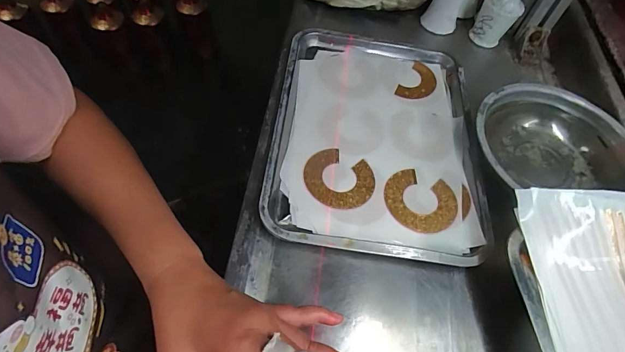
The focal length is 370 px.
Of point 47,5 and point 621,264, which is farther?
point 47,5

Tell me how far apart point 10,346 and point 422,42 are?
0.660 meters

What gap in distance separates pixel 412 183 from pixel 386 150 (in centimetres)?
5.6

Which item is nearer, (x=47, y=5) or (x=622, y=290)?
(x=622, y=290)

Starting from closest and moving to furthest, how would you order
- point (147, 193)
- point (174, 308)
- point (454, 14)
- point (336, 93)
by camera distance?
point (174, 308)
point (147, 193)
point (336, 93)
point (454, 14)

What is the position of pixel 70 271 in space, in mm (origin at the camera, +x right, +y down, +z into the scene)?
(-178, 70, 268)

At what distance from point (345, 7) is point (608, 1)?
19.85 inches

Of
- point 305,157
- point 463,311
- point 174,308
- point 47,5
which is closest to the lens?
point 174,308

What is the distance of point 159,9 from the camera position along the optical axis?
96.8 cm

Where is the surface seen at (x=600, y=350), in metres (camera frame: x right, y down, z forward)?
(0.253, 0.153, 0.332)

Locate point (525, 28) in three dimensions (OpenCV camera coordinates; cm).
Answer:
(35.4, -24.5, 62.2)

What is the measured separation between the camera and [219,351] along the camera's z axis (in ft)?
0.812

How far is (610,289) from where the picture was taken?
0.353 m

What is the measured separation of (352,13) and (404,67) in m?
0.145

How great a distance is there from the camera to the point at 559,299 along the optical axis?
13.81 inches

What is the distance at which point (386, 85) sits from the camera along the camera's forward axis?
0.546 metres

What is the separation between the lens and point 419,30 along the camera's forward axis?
65.0 cm

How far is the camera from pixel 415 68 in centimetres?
57.1

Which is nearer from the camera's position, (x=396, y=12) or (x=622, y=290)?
(x=622, y=290)

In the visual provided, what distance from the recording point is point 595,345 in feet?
1.096

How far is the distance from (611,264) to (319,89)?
0.384m

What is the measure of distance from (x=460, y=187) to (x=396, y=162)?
3.18 inches

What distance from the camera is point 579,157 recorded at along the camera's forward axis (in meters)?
0.491
